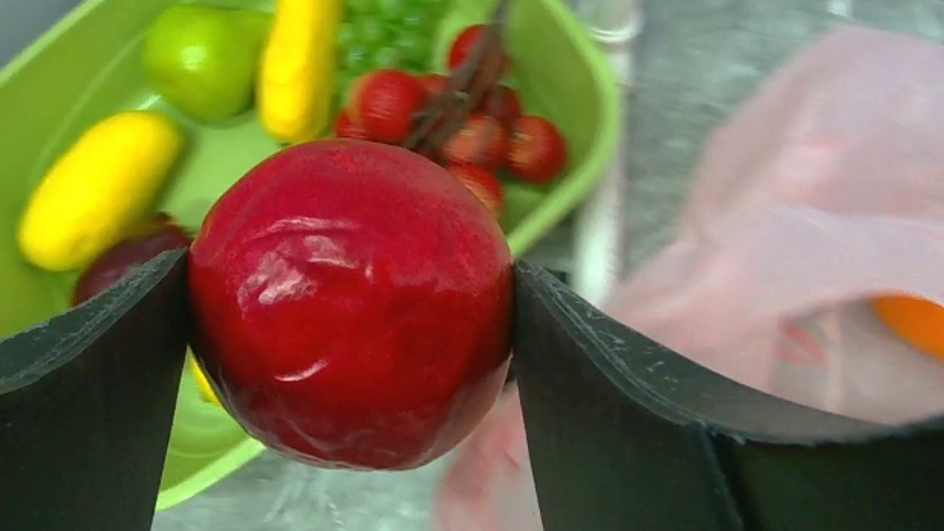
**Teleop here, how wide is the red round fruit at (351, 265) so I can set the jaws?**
roughly 6 cm

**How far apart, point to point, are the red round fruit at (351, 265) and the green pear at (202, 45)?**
It's about 32 cm.

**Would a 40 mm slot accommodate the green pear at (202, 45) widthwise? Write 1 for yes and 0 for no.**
0

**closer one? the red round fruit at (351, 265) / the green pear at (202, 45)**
That's the red round fruit.

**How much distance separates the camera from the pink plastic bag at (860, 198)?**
Around 27 cm.

